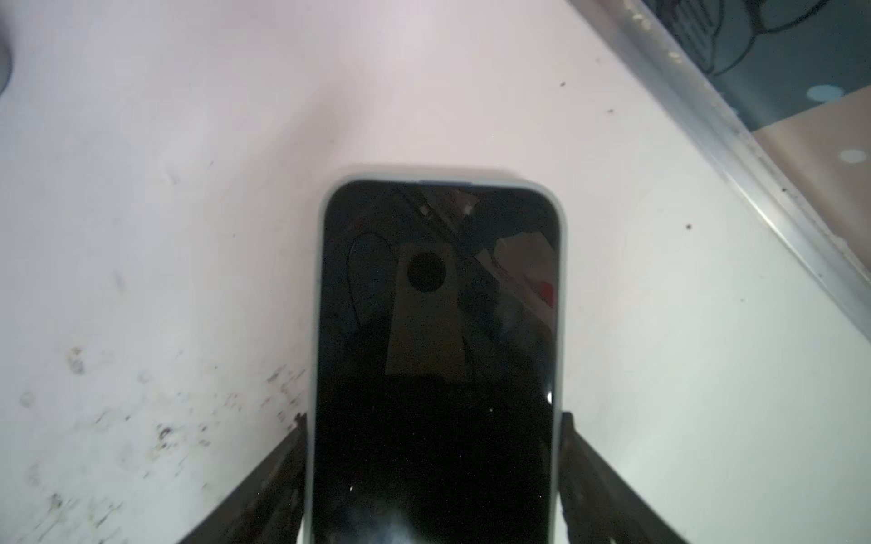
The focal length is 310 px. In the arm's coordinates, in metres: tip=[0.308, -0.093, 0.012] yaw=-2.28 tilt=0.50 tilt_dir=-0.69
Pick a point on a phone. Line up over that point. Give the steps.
Phone: at (433, 422)
Going straight down, the gripper lands at: (430, 441)
Offset right in the image: about 0.001 m
Offset up in the image: about 0.008 m
Image right, in the arm's axes = (cos(yaw), sin(yaw)) = (cos(-2.28), sin(-2.28)) = (-0.651, -0.759)
Image up, in the arm's axes = (-sin(yaw), cos(yaw)) = (0.759, -0.651)
Move = offset right * image right + offset up * image up = 0.001 * (-0.651, -0.759) + 0.008 * (0.759, -0.651) = (0.005, -0.006) m
Goal = tip + move = (0.308, -0.093) + (0.005, -0.006) = (0.313, -0.099) m
Length of the move = sqrt(0.005^2 + (-0.006)^2) = 0.008 m
Lined up before the move (within 0.02 m)? 0.008 < 0.02, so yes
